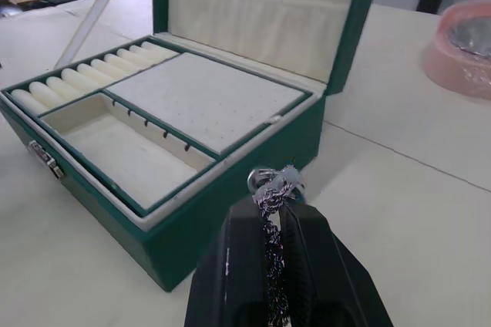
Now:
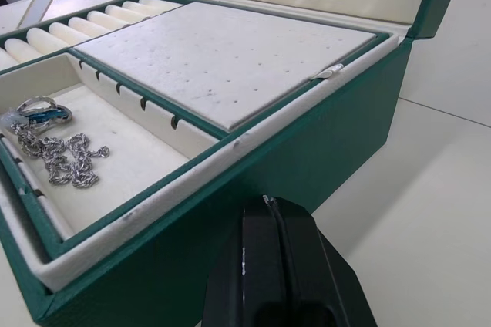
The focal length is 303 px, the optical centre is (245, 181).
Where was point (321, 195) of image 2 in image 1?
hidden
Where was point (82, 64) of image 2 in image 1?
[115, 103]
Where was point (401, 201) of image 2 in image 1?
[319, 192]
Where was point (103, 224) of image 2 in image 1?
[167, 201]
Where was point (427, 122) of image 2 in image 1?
[343, 141]
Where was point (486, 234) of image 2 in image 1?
[362, 209]
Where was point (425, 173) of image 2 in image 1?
[336, 174]
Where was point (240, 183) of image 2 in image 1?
[226, 182]
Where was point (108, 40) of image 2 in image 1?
[129, 83]
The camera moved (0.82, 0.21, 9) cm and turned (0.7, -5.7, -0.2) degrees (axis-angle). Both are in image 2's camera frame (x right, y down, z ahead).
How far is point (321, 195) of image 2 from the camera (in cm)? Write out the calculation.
Match in image 1: hidden, so can't triangulate
Estimated depth ≈ 14.1 cm
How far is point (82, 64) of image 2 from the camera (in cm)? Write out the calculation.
Match in image 1: (115, 103)
Lens distortion: small
Without the rotation = (115, 103) rotated by (-0.7, 5.7, 0.2) degrees = (150, 109)
Disparity in x = 150 - 82 = 68 px
Pixels from centre = 150 - 245 = -95 px
Depth = (focal length · move right - pixels from centre · move ahead) / disparity = (303 · 0.82 - (-95) · 9) / 68 = (248.46 - (-855)) / 68 = 1103.46 / 68 = 16.2 cm
